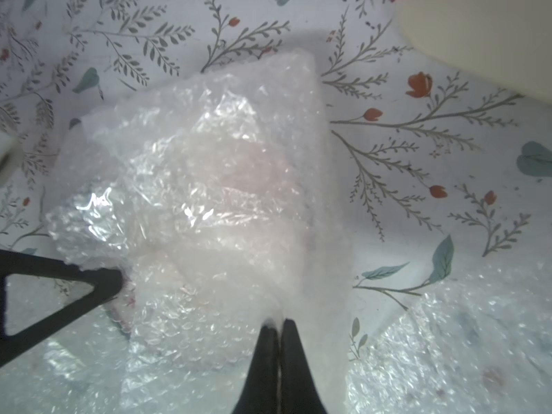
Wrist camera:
<question>how much further back is the spot at pixel x=41, y=198 compared to the spot at pixel x=346, y=116
[A] 5in [B] 3in</question>
<answer>B</answer>
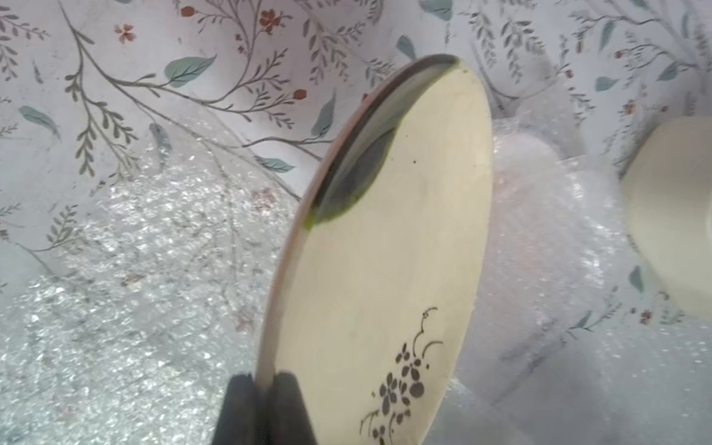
<question>how much further back is the spot at pixel x=233, y=284 compared to the small dark flower motif near x=415, y=390
Measure in inches. No need to be exact.</question>
<answer>2in</answer>
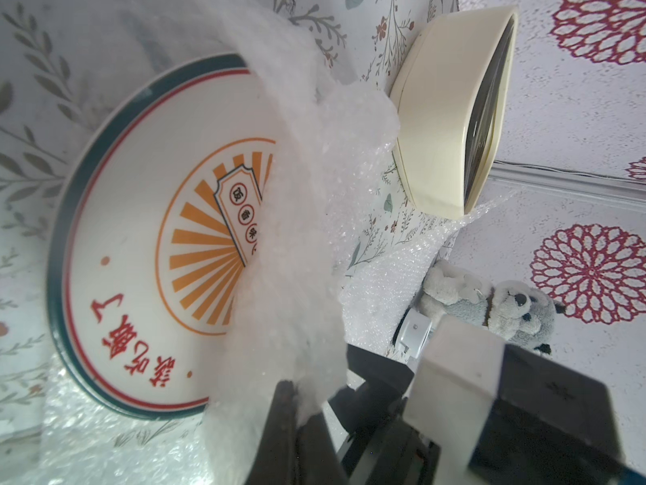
<question>how much further back is the spot at pixel x=553, y=354 compared to the spot at pixel x=133, y=352
[A] 43in [B] 23in</question>
<answer>B</answer>
